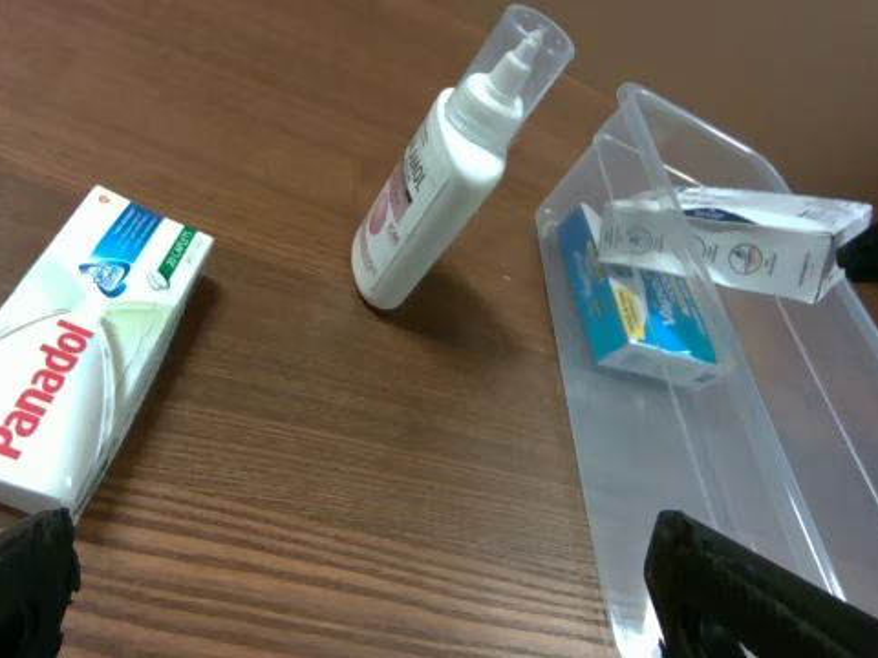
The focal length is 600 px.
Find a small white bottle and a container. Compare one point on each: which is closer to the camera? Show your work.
Small white bottle: at (447, 174), depth ~ 23.3 cm
Container: at (829, 466), depth ~ 29.7 cm
Compare the depths: 23.3 < 29.7
Answer: small white bottle
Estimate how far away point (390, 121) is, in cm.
40.6
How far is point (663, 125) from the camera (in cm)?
36.0
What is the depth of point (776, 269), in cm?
30.3
